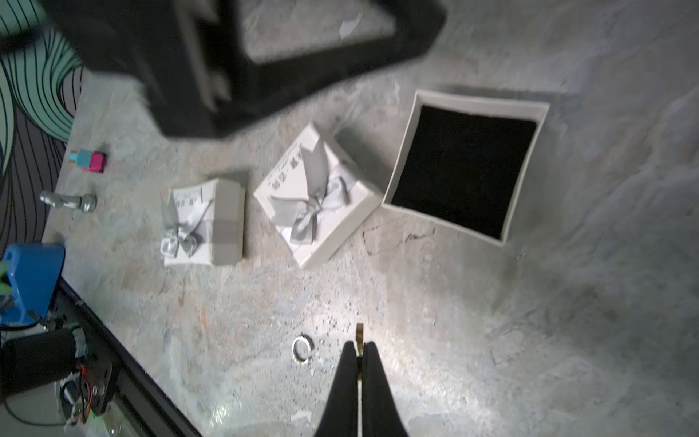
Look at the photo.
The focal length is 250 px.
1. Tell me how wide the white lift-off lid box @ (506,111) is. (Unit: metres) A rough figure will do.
0.07
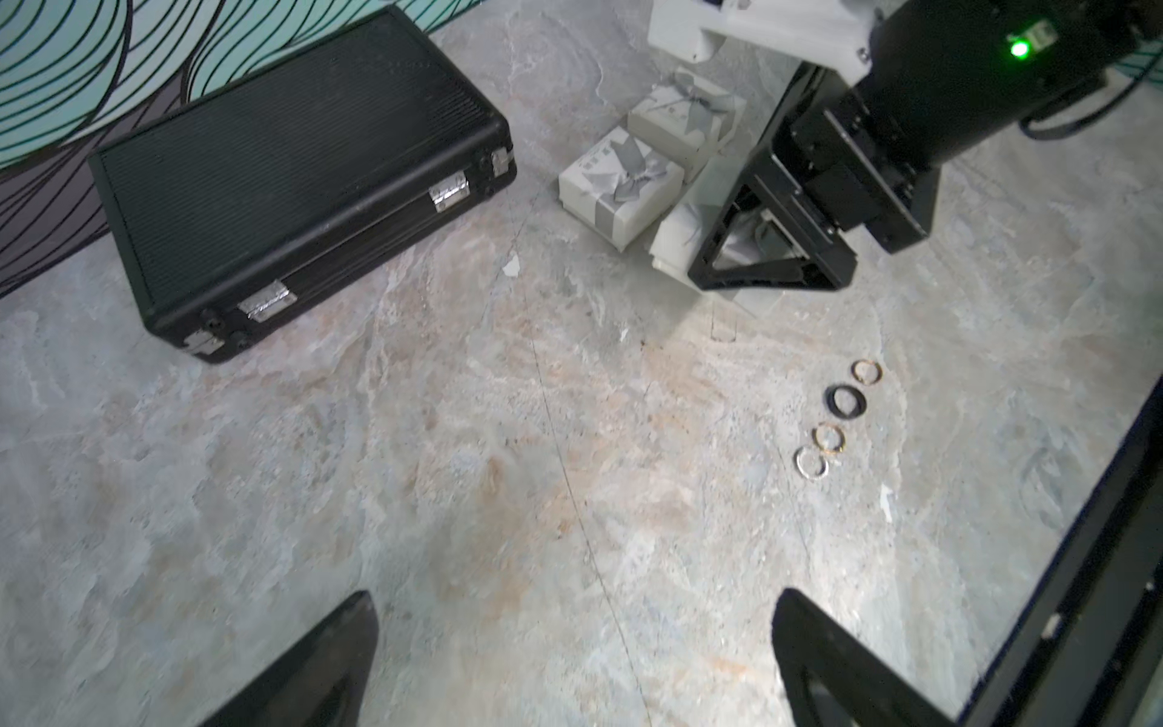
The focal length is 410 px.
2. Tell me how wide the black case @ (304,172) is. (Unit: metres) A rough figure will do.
0.20
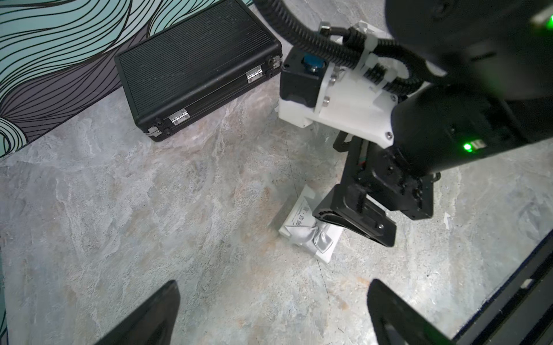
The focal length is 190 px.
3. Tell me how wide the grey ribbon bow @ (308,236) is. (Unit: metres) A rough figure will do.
0.03
